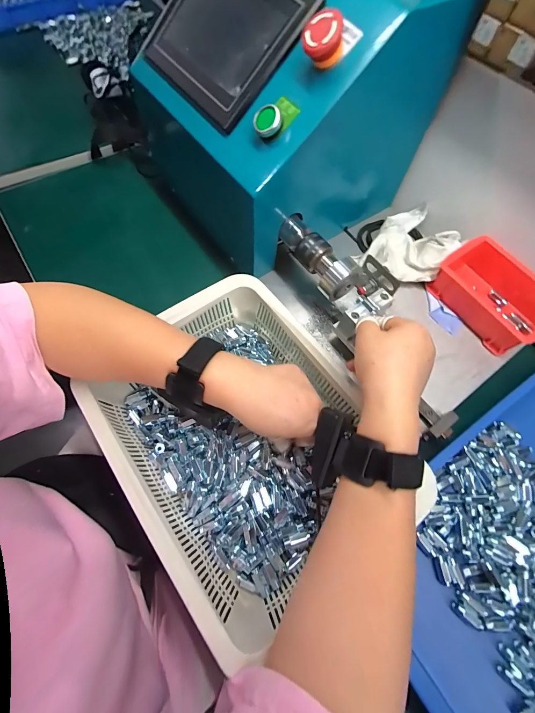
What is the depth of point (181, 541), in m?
0.302
